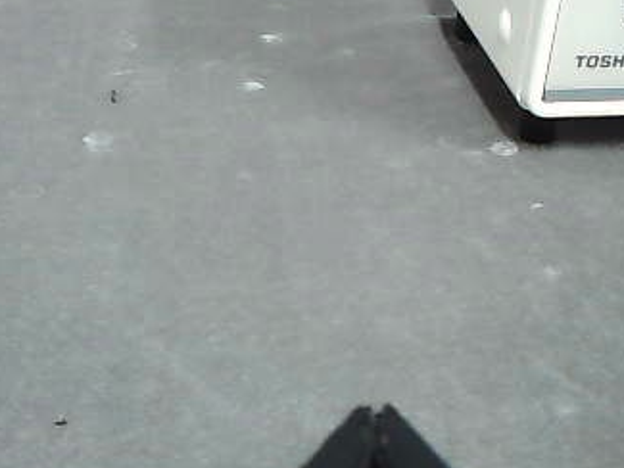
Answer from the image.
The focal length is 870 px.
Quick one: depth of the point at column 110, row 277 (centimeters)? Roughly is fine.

About 36 cm.

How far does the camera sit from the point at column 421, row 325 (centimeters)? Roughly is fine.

33 cm, roughly.

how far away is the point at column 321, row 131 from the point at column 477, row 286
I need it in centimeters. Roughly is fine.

Close to 15 cm.

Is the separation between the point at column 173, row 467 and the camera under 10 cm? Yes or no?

No.

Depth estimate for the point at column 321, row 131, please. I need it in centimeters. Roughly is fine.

Estimated at 47 cm.

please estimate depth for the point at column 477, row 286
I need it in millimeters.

Its depth is about 355 mm.

